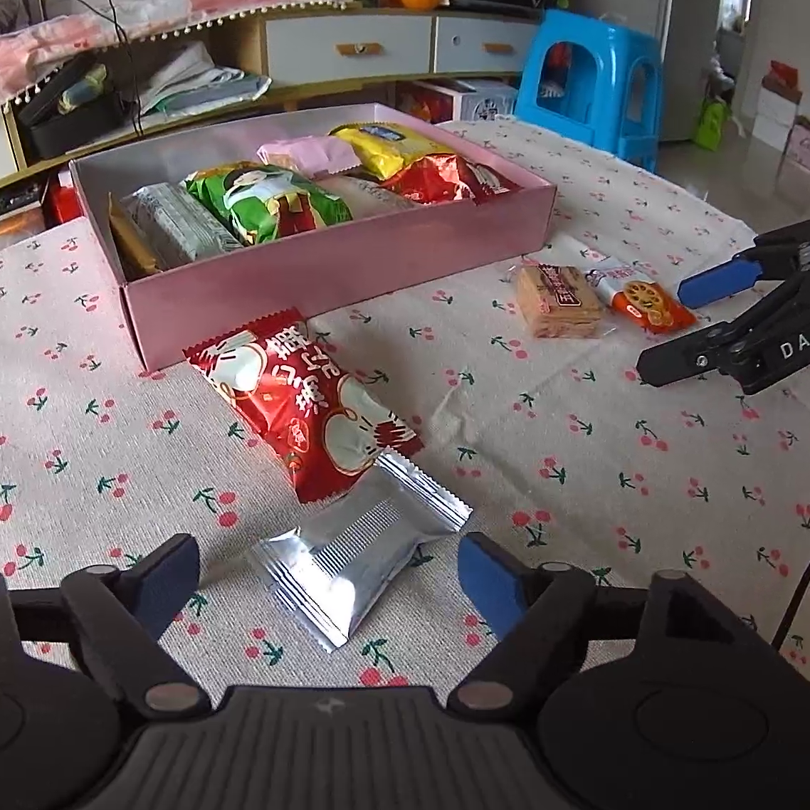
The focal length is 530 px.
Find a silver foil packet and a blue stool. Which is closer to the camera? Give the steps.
Silver foil packet: pixel (330, 565), depth ≈ 15.0 cm
Blue stool: pixel (615, 64), depth ≈ 93.4 cm
Depths: 15.0 < 93.4
Closer: silver foil packet
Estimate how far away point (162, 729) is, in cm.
5.3
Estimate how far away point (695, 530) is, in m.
0.16
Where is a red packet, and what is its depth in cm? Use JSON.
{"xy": [318, 418], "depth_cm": 17.6}
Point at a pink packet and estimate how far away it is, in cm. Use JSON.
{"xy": [314, 157], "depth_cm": 29.6}
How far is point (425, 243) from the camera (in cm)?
25.0
